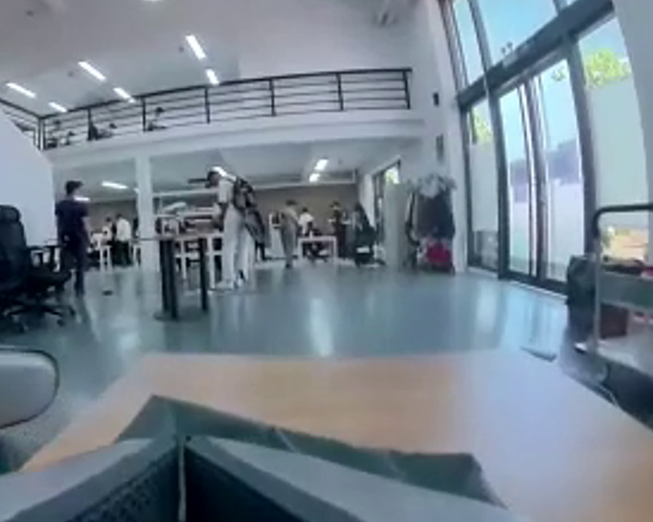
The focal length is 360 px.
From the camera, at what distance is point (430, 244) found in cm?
600.2

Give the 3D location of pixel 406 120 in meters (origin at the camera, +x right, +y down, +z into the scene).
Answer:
(1.498, -2.448, 6.523)

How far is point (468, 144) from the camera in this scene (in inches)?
223.62

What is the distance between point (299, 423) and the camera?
2.005ft

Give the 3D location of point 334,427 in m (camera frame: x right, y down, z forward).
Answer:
(0.027, 0.284, 0.609)

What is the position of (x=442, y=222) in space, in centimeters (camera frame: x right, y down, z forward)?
(179.1, -57.6, 585.4)

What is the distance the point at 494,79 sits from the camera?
457.5cm

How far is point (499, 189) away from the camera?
16.145ft

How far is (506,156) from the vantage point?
4784mm

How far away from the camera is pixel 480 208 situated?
5.560 meters

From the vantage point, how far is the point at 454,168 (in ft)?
18.891

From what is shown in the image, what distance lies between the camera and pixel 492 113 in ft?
15.804
